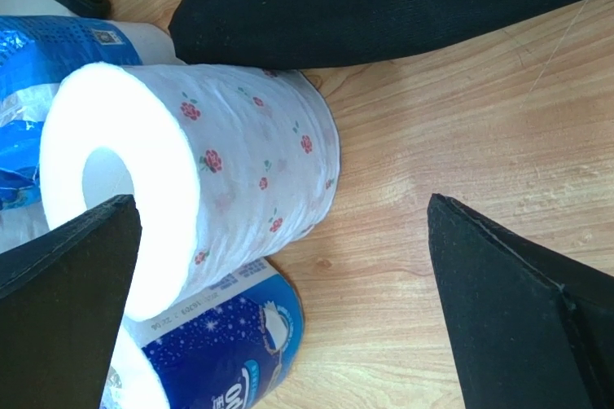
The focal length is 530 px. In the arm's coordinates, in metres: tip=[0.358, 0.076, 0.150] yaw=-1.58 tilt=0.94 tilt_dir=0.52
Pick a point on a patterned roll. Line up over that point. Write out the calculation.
Patterned roll: at (246, 171)
Spot straight below the gripper: (440, 153)
Gap right in the image ≈ -0.054 m
Gap up in the image ≈ -0.002 m
Image right, in the arm's axes = (cos(yaw), sin(yaw)) = (cos(-1.58), sin(-1.58)) = (-0.009, -1.000)
Image up, in the arm's axes = (-sin(yaw), cos(yaw)) = (1.000, -0.009)
Move = gap right × image right + gap up × image up = -0.054 × (-0.009, -1.000) + (-0.002) × (1.000, -0.009) = (-0.002, 0.054) m
New position = tip + move = (0.358, 0.076) + (-0.002, 0.054) = (0.356, 0.130) m
Distance to move = √((-0.002)² + 0.054²) = 0.054 m
Lined up before the move (within 0.02 m)? 0.054 ≥ 0.02, so no
